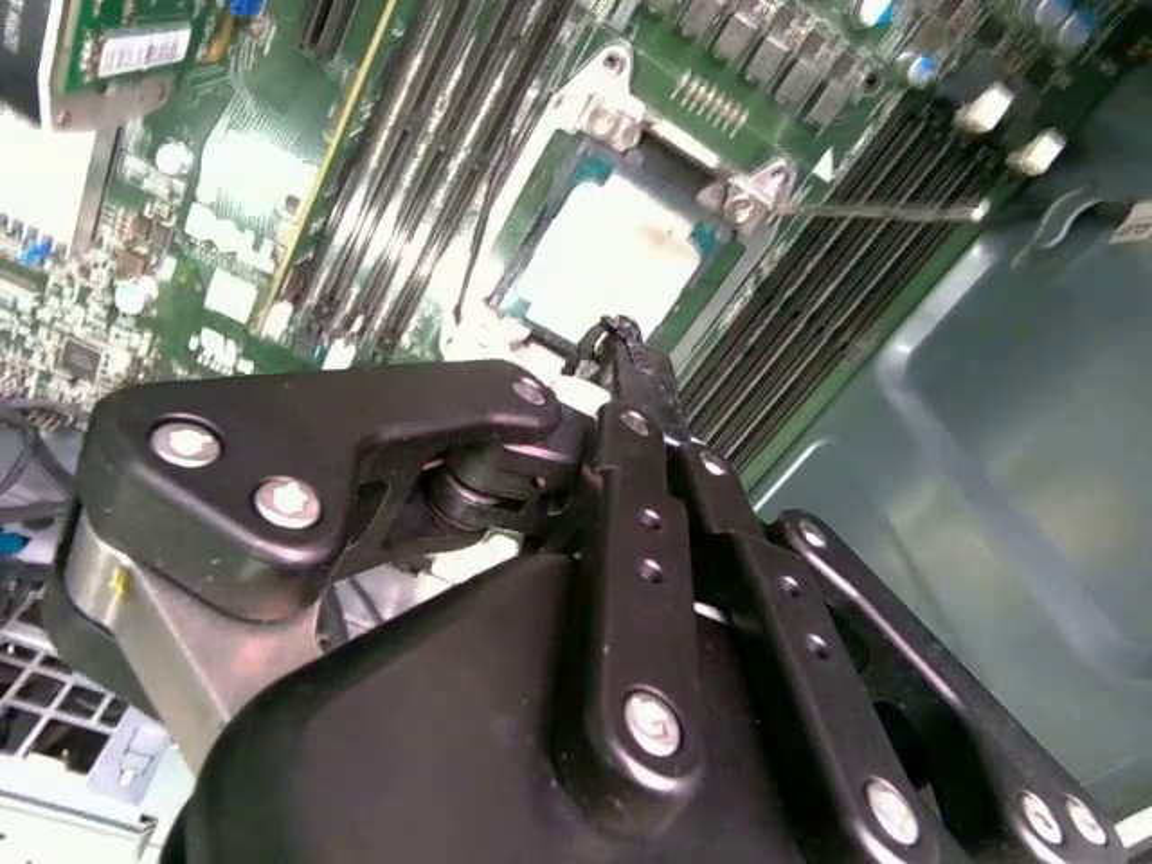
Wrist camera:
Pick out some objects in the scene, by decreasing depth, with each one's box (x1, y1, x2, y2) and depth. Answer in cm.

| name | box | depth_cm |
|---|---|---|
| black memory slot | [684, 106, 1003, 468] | 22.1 |
| green circuit board | [0, 0, 1120, 407] | 20.4 |
| green expansion card | [0, 0, 1145, 409] | 20.2 |

